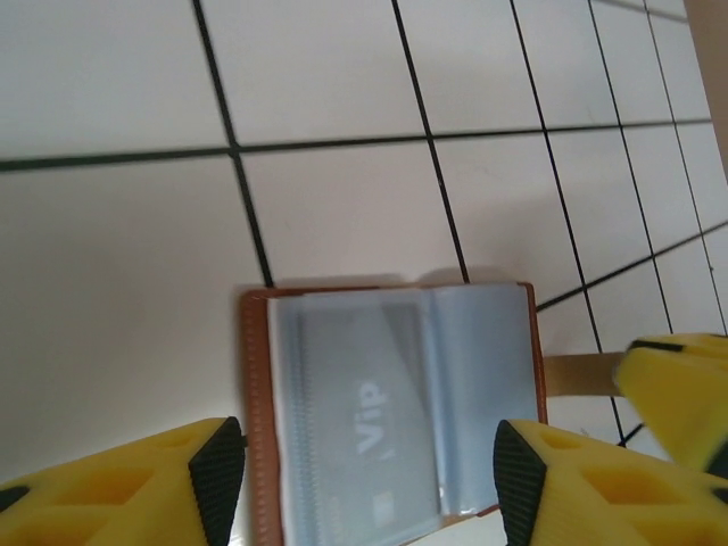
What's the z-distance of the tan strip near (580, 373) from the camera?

I'd estimate 23 centimetres.

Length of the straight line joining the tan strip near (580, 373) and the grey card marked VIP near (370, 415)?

Somewhere around 13 centimetres.

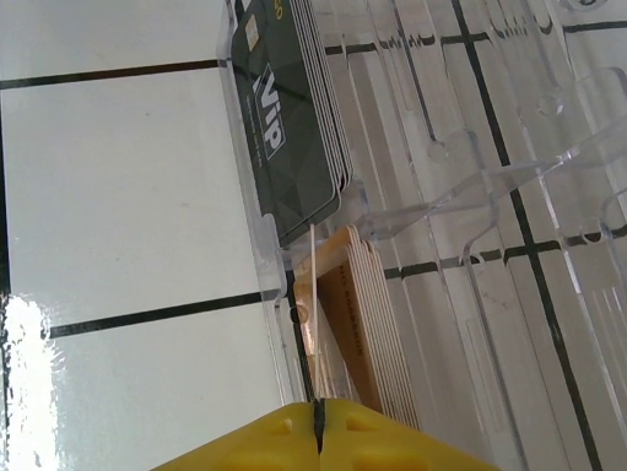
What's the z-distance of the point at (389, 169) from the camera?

I'd estimate 20 centimetres.

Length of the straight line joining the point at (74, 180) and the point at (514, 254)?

Somewhere around 17 centimetres.

